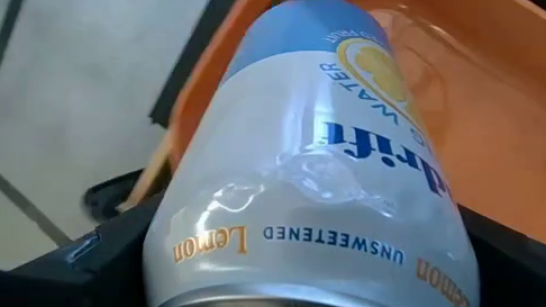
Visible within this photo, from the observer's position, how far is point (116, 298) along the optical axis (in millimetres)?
66

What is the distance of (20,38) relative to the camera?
129.4 centimetres

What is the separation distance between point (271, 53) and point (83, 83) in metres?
1.37

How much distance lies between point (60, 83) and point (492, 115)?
1.41 meters

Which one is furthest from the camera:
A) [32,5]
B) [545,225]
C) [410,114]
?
[32,5]

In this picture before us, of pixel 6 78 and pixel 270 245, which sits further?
pixel 6 78

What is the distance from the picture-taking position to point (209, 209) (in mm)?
68

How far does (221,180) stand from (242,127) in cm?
1.4

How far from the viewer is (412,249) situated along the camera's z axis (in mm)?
63

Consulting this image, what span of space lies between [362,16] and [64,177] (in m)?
1.53

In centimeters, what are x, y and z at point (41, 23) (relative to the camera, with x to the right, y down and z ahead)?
(-85.1, -47.8, 125.4)

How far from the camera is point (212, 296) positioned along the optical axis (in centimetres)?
6.1

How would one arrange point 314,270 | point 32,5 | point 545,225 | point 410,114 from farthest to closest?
point 32,5 > point 545,225 > point 410,114 > point 314,270

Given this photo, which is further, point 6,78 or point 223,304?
point 6,78

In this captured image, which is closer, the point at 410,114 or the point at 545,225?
the point at 410,114

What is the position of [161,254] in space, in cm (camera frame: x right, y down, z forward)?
(-2.1, 1.9, 6.8)

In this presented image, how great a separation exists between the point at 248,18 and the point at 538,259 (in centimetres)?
15.7

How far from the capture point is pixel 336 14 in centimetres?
11.2

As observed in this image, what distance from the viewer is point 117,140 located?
1.27 metres

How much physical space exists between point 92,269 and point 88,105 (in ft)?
4.54

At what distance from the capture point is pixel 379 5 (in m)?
0.26

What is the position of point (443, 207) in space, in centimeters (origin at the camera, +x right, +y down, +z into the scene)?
(3.2, 1.0, 7.0)

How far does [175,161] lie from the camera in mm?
209
